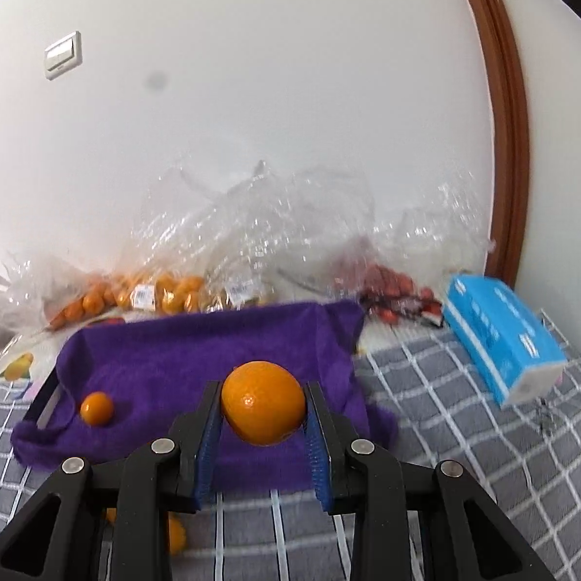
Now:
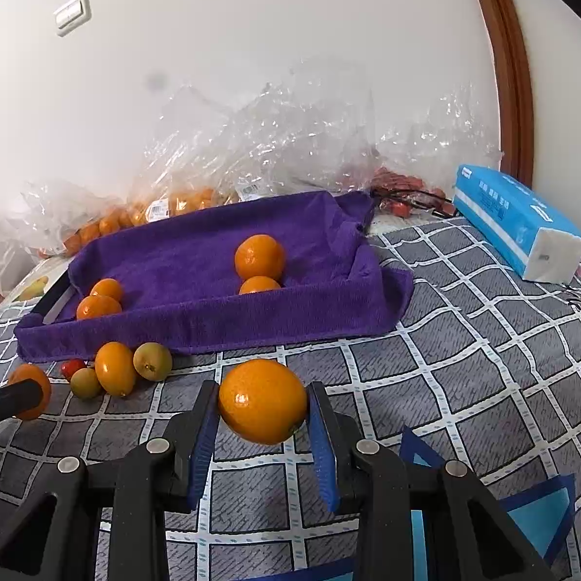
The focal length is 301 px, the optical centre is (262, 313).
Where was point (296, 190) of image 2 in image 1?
[286, 295]
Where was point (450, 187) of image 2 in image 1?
[440, 288]
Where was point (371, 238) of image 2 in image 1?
[360, 360]
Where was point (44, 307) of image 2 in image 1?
[36, 410]
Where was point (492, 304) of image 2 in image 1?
[468, 445]
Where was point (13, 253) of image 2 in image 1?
out of view
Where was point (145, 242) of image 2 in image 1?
[133, 341]
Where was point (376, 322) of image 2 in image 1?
hidden
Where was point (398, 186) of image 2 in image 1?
[388, 290]
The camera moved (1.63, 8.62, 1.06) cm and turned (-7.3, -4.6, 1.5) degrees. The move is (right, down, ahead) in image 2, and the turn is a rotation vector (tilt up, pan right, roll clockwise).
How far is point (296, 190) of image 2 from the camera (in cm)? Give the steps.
Same point in image 1: (286, 295)
Lens distortion: too large to triangulate
Depth ≈ 37.2 cm
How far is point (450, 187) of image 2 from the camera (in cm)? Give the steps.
Same point in image 1: (440, 288)
Lens distortion: too large to triangulate
Depth ≈ 34.5 cm
